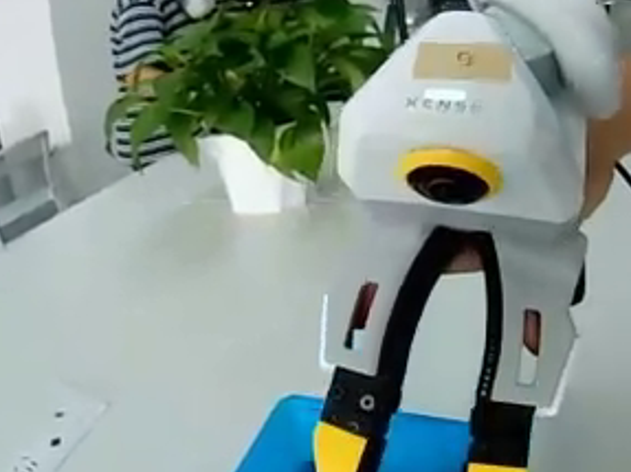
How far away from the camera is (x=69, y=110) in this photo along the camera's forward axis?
2.593m

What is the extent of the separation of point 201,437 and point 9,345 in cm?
32.5

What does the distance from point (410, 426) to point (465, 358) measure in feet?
0.419

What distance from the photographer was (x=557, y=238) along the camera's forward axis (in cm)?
14.6

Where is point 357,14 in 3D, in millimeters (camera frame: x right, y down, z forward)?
(48, -314, 599)

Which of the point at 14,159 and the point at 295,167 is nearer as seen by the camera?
the point at 295,167

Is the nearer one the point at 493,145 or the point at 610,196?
the point at 493,145

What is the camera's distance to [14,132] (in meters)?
2.809

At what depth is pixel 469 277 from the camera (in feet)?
1.436

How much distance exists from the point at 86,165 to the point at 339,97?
263.8cm

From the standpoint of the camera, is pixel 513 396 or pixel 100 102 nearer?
pixel 513 396

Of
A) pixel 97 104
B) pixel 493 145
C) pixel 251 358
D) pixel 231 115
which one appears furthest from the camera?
pixel 97 104

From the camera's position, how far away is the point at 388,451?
0.755ft

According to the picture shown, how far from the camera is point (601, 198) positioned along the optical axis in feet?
0.564

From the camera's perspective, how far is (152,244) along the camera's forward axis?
64.4 centimetres

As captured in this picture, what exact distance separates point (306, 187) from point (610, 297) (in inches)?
17.59

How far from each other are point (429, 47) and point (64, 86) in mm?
3062

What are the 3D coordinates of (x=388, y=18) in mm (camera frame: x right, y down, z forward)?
(264, -901, 1742)

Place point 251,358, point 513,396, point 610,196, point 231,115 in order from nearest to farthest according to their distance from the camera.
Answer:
point 513,396 < point 251,358 < point 231,115 < point 610,196

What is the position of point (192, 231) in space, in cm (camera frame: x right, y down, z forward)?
(-17.9, -1.0, 66.3)

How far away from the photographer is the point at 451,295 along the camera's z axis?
0.413m

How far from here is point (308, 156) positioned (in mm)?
579

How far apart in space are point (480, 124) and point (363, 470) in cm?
12.4
